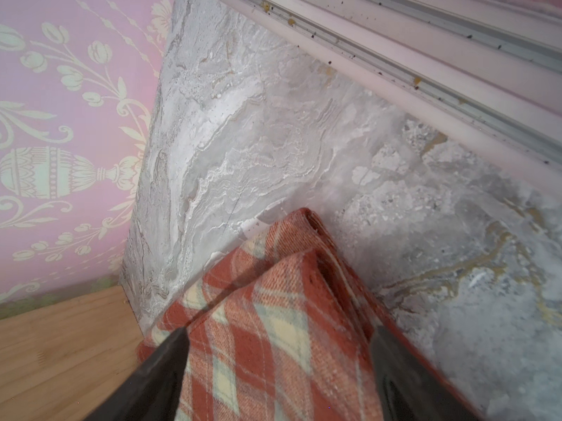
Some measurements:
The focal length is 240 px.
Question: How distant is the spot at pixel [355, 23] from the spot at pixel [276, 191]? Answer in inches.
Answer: 4.9 in

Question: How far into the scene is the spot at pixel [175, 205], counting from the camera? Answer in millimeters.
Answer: The depth is 319 mm.

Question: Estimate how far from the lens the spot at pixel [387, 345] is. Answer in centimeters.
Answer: About 8.4 cm from the camera.

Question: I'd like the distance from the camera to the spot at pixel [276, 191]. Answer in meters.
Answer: About 0.202 m from the camera.

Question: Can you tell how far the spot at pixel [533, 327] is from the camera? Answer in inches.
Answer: 4.4 in from the camera.

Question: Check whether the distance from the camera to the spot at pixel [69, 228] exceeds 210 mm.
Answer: yep

